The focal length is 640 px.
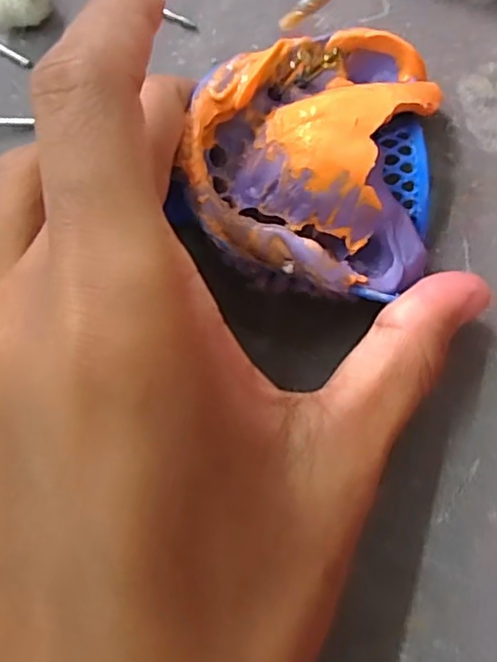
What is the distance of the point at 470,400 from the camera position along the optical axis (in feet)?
0.514

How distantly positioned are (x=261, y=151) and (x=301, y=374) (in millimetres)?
56

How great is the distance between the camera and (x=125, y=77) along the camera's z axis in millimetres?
103

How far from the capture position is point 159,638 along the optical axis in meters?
0.102

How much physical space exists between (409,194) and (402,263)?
0.061 feet

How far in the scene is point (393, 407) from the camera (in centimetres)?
13.5

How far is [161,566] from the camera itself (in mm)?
102

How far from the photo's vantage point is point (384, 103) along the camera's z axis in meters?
0.146

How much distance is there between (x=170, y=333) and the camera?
98mm

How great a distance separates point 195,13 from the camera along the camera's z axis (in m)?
0.186

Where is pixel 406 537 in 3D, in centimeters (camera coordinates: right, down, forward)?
(3.6, 4.6, 15.2)

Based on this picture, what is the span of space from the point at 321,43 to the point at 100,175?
0.094 meters

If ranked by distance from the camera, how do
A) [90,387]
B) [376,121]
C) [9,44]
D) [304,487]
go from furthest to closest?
[9,44]
[376,121]
[304,487]
[90,387]

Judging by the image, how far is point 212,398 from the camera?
10.5 cm

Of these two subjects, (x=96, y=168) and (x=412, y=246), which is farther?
(x=412, y=246)

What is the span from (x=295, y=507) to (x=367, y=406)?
0.027 m

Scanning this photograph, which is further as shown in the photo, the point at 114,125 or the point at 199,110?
the point at 199,110

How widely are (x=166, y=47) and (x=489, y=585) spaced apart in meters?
0.166

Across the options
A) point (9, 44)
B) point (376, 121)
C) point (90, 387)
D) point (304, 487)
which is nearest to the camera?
point (90, 387)

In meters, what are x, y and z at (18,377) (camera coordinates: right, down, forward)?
(-0.035, 0.006, 0.100)

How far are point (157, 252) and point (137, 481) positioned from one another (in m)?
0.034

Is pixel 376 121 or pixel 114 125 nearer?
pixel 114 125

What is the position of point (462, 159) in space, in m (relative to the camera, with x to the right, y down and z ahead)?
(0.060, -0.048, 0.170)
